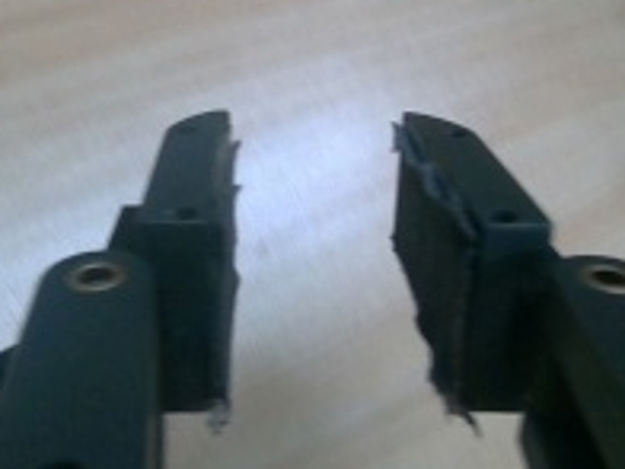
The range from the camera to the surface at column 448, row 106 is 176 mm.
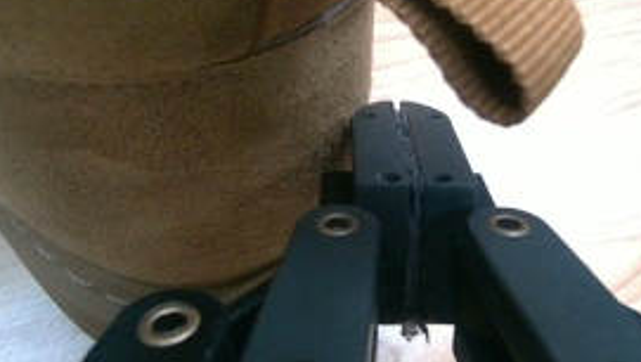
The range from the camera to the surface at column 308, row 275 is 67 mm.
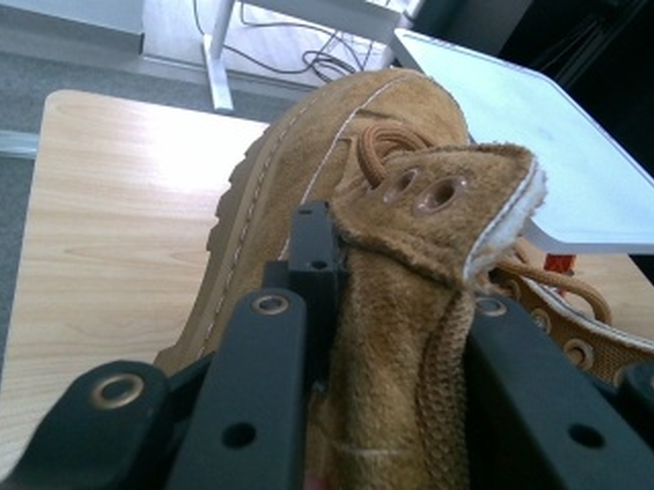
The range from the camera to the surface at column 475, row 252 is 76 mm.
